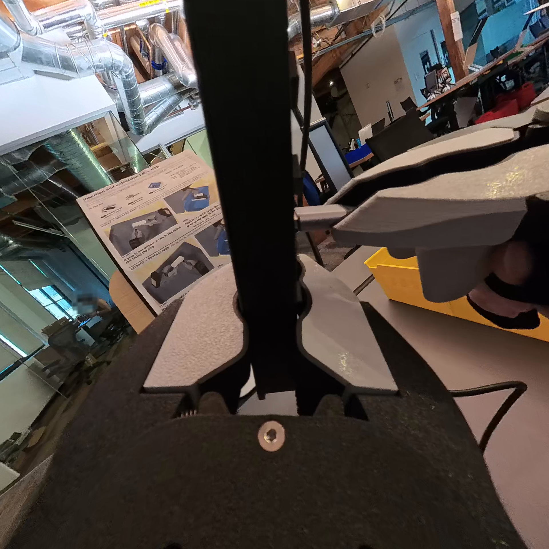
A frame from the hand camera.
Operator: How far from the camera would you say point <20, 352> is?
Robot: 155.4 inches
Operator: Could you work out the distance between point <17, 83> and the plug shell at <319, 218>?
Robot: 125.7 inches
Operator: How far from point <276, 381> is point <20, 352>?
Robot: 234.2 inches
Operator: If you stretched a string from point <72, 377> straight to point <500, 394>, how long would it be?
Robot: 213.1 inches
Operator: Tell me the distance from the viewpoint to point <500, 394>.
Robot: 10.4 inches
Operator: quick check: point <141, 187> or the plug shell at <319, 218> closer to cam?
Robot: The plug shell at <319, 218>
